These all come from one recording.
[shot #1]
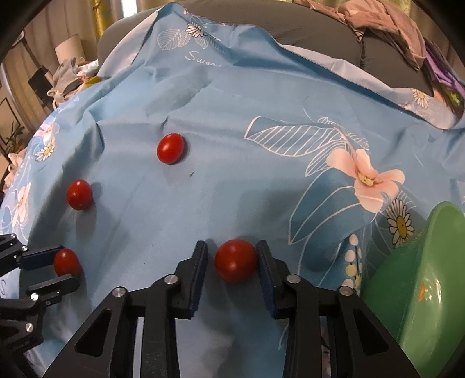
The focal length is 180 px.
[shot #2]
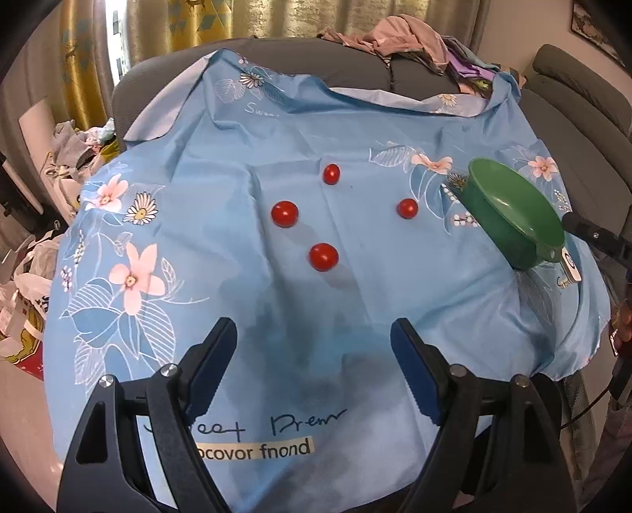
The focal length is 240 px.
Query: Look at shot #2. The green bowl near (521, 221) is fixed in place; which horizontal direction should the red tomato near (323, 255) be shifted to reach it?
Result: right
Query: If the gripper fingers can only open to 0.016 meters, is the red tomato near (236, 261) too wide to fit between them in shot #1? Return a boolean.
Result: true
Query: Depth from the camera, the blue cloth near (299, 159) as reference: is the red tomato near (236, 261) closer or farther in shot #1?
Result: closer
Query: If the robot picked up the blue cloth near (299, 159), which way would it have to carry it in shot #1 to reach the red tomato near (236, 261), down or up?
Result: down
